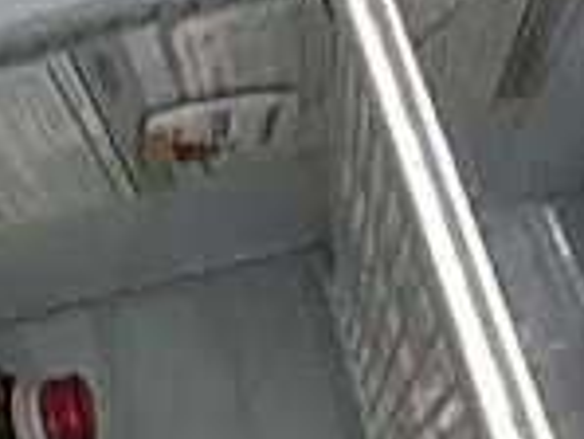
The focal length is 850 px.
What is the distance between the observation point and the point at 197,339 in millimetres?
566

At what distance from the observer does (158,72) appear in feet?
1.101

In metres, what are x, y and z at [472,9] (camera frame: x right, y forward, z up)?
(0.070, 0.353, 0.084)

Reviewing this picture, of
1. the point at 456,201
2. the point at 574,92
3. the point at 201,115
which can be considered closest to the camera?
the point at 456,201

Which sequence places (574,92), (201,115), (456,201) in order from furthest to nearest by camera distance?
(574,92), (201,115), (456,201)

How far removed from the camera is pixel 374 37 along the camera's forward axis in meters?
0.241

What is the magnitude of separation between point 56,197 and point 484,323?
0.258 m

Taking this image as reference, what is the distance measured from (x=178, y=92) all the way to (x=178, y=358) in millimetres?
257

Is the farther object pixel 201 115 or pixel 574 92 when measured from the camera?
pixel 574 92

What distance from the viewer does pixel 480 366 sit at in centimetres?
20.8

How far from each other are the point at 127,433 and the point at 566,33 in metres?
0.355

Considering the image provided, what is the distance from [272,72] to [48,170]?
112 millimetres

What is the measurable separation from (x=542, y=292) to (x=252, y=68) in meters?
0.166

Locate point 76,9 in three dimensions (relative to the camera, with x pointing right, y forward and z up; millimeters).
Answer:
(-74, 287, 72)

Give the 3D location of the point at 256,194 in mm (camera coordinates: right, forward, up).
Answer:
(-21, 462, 14)

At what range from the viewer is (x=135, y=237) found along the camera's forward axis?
47.7 cm

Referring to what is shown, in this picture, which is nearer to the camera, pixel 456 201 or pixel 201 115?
pixel 456 201

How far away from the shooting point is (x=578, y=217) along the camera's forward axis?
58.5 cm

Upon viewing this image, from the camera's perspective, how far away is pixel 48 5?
0.281 metres

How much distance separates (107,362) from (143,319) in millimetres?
37

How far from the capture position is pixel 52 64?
311 mm

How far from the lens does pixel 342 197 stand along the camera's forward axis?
421mm
